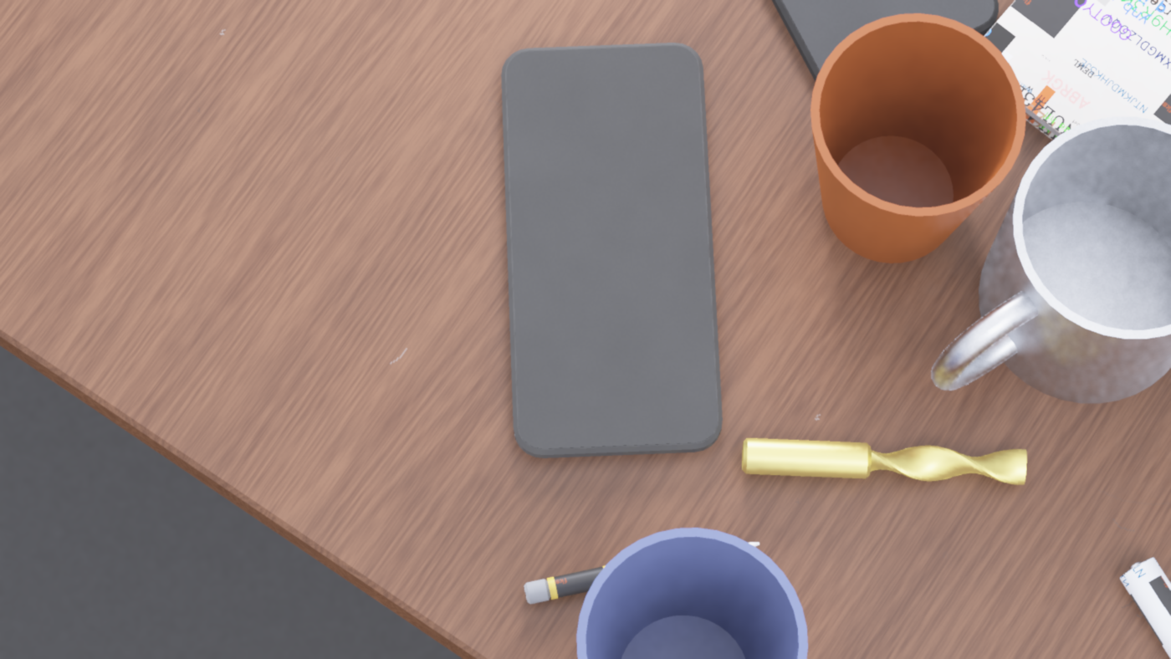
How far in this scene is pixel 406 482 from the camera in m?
1.046

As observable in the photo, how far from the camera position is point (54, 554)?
1846 mm

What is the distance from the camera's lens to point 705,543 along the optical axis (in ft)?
3.133

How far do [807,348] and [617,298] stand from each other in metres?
0.072

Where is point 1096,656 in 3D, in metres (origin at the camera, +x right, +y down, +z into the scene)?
(0.182, 0.117, 1.029)

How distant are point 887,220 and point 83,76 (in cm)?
31.4

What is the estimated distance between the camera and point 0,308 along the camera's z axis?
3.491ft

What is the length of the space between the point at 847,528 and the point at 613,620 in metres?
0.106

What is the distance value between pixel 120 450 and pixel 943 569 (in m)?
0.932

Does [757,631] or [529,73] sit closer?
[757,631]

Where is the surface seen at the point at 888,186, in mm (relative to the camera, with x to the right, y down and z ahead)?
(113, -53, 1073)

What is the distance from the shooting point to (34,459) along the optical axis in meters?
1.863

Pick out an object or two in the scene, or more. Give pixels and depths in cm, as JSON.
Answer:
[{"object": "phone", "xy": [610, 251], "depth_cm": 106.1}]

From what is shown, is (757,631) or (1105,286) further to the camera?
(1105,286)

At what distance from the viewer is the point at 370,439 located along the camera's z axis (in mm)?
1051

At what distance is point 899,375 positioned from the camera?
1.057 metres

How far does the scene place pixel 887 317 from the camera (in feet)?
3.488
